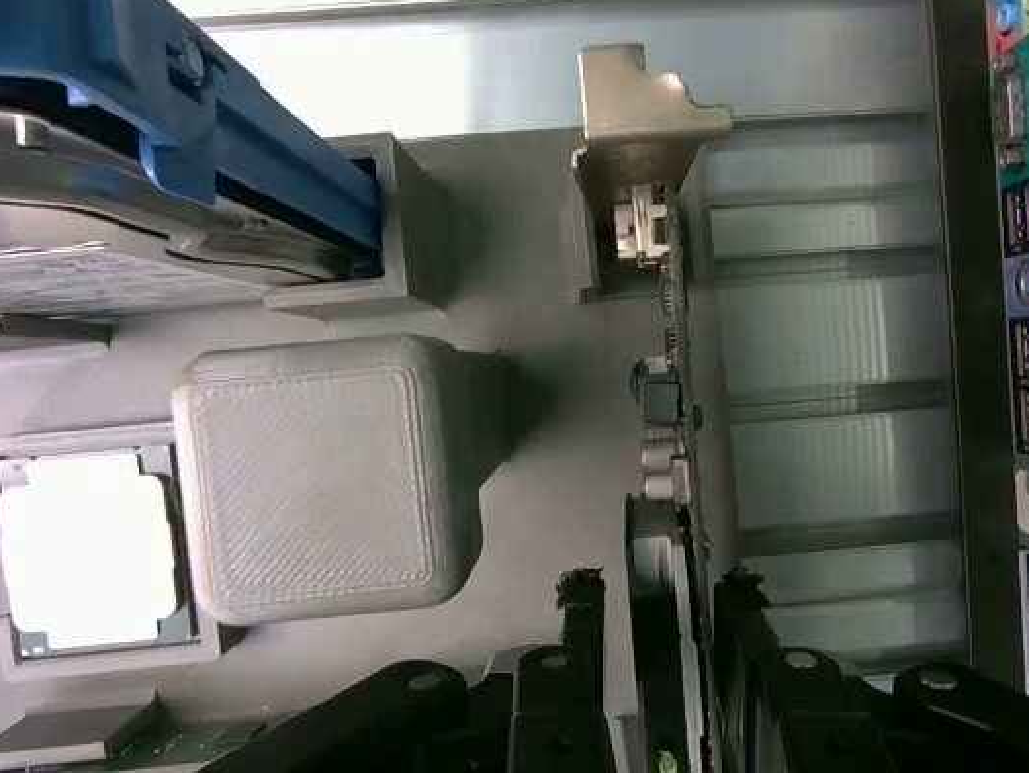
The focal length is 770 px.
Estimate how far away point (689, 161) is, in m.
0.12
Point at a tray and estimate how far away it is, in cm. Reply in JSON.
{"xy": [523, 486], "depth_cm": 21.7}
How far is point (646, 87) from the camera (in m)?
0.10
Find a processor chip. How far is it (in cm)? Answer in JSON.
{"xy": [83, 554], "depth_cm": 19.7}
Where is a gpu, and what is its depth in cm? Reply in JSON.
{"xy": [670, 486], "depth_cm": 15.0}
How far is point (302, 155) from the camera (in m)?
0.13
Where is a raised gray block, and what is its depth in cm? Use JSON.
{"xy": [329, 474], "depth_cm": 7.7}
